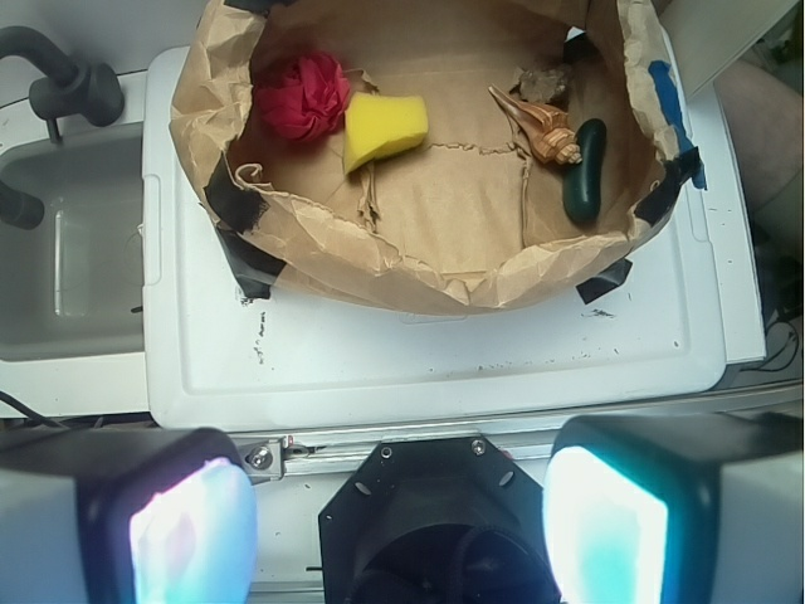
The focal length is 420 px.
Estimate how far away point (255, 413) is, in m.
0.29
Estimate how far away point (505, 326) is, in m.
0.28
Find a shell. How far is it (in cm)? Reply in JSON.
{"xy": [544, 122], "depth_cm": 26.4}
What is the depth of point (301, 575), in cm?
28.0
